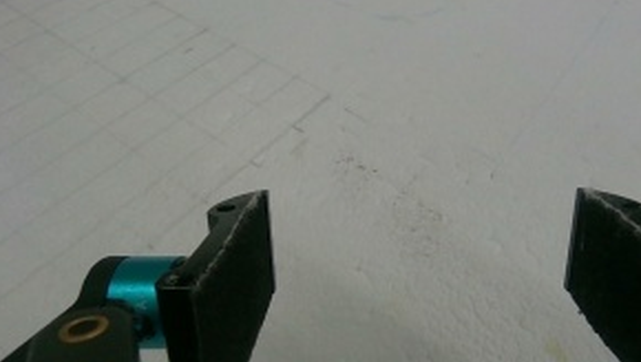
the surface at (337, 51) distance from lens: 9.0 in.
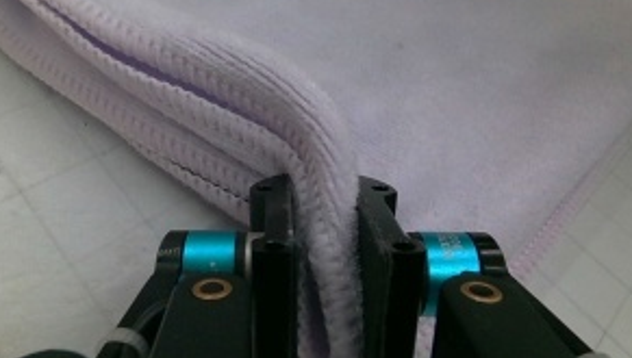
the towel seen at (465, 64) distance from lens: 7.0 in.
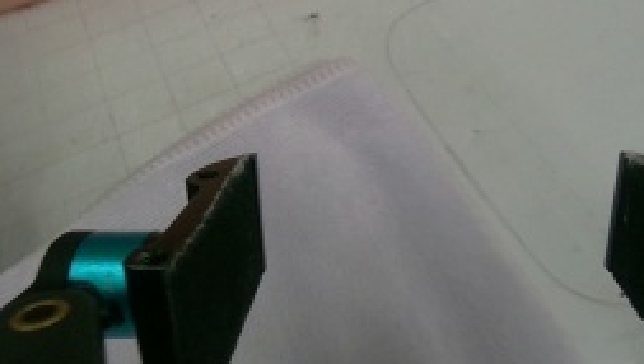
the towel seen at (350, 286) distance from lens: 6.6 in.
